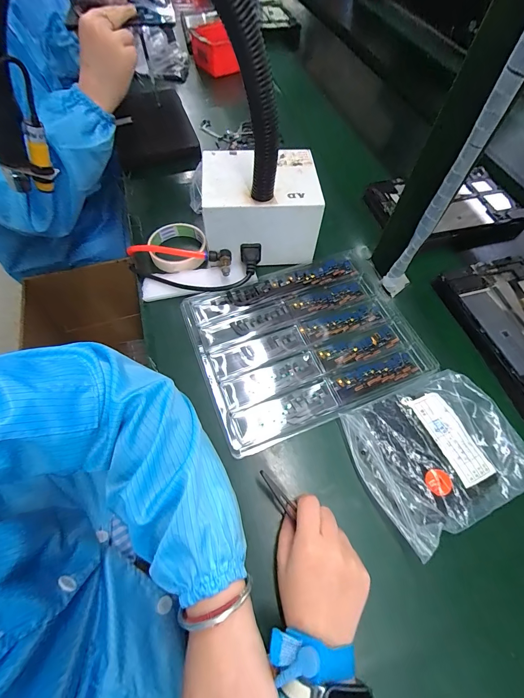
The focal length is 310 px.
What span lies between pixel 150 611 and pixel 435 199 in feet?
2.009

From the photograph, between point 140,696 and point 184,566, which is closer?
point 184,566

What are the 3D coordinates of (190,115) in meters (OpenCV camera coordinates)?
(-0.168, -0.553, 0.725)

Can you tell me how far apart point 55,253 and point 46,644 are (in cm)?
66.7

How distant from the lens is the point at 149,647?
0.377 meters

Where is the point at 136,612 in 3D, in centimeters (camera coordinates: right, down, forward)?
(-16.0, 33.5, 39.0)

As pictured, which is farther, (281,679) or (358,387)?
(358,387)

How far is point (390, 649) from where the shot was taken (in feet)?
0.873

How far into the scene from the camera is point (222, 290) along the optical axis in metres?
0.425

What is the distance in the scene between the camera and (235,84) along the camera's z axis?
719 millimetres

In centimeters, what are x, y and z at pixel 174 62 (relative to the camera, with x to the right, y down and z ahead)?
(-24.7, -80.6, 86.1)

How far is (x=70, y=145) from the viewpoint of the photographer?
41.9 cm

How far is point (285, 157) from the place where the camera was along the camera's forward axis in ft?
1.443

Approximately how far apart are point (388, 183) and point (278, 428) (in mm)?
505

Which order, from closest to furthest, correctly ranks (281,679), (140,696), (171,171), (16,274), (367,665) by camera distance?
(281,679) → (367,665) → (140,696) → (171,171) → (16,274)

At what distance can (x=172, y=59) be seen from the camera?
85.1 centimetres

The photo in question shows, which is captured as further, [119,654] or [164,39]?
[164,39]

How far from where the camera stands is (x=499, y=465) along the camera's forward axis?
32.2cm

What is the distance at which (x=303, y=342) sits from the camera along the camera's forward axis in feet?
1.304

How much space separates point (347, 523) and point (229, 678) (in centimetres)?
14.8

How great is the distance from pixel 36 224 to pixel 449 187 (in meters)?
0.582

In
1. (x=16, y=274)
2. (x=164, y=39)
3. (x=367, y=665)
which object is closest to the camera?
(x=367, y=665)

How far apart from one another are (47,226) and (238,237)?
0.324 m
